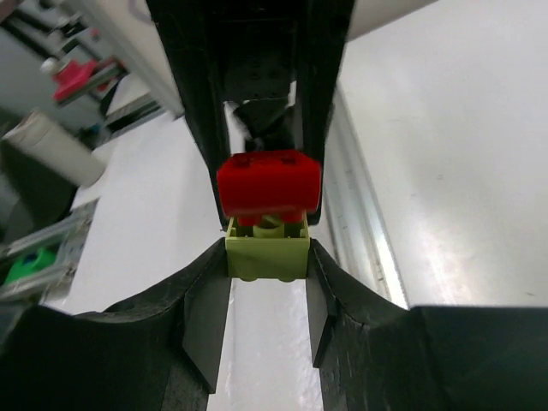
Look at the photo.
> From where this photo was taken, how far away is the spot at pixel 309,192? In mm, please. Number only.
107
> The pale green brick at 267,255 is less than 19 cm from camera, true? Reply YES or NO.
YES
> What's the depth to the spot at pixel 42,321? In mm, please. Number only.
36
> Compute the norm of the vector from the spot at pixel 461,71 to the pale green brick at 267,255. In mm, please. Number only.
506
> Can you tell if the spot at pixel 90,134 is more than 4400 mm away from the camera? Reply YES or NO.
NO
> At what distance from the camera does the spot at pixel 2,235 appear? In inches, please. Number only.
102.7
